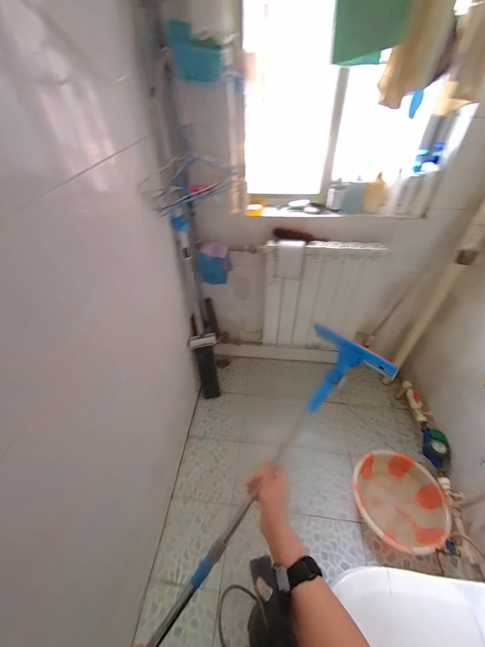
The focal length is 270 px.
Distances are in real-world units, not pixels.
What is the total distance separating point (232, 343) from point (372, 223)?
3.386 feet

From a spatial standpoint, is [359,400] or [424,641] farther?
[359,400]

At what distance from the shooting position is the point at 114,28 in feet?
2.35

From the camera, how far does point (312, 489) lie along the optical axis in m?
1.34

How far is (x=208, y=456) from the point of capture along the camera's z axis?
1476 mm

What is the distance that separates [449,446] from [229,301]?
1.29m

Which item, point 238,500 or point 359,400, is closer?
point 238,500

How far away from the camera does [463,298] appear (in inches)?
46.64

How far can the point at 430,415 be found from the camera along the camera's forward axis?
137.4cm

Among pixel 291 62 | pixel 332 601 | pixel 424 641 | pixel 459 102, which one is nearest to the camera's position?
pixel 332 601

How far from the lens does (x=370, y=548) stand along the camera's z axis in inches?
45.84

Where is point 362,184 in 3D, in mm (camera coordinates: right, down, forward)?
(502, -579, 1120)

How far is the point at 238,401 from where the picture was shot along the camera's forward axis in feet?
5.54

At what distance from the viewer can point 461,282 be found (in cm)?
117.5

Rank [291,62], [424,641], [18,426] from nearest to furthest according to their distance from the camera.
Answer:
[18,426] < [424,641] < [291,62]

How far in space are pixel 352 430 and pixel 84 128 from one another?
6.711 feet

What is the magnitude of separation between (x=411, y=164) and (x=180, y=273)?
1.03 meters

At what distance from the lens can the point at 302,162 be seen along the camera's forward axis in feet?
4.74

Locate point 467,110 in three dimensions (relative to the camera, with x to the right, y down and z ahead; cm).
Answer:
(76.8, -72.6, 91.5)

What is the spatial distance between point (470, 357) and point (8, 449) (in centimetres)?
157.2

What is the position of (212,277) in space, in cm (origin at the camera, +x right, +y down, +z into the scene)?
(-15.1, -23.0, 133.5)

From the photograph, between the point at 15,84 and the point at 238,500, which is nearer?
the point at 15,84

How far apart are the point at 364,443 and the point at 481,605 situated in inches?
28.74
